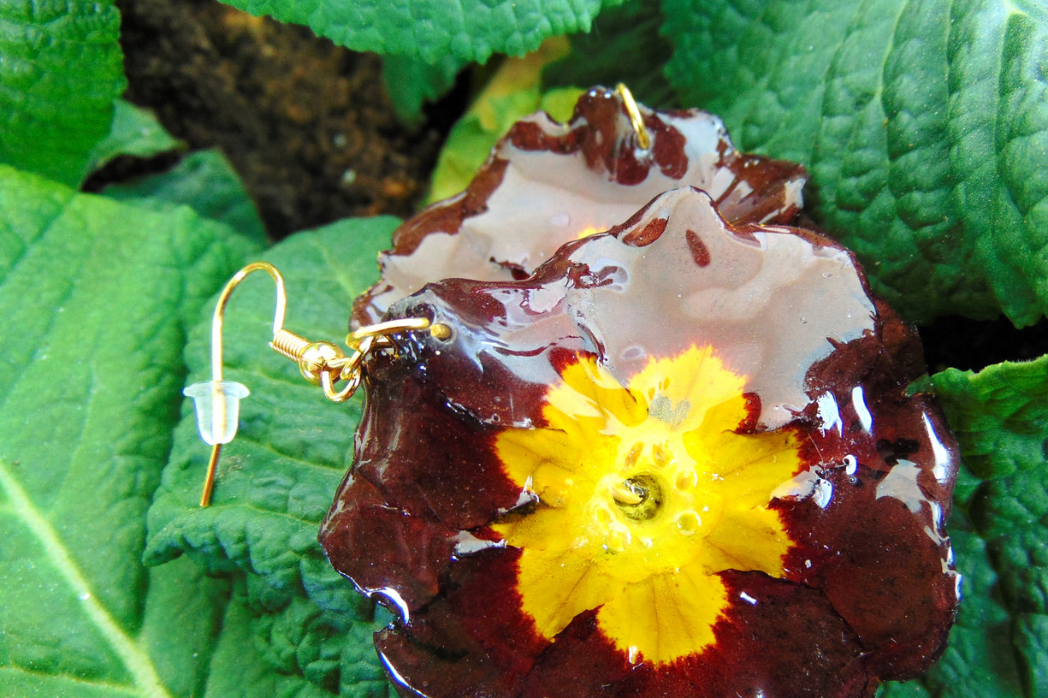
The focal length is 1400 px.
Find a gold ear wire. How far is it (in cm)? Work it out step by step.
Pixel: (291, 347)
Endpoints: (194, 407), (441, 322)
Apparent size = √((441 - 194)² + (407 - 322)²) = 261 px
True size ≈ 1.7 cm
Distance from the camera = focal length · true size / apparent size = 1400 · 1.7 / 261 = 9.1 cm
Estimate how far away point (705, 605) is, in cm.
8.7
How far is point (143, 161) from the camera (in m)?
0.13
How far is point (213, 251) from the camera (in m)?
0.11
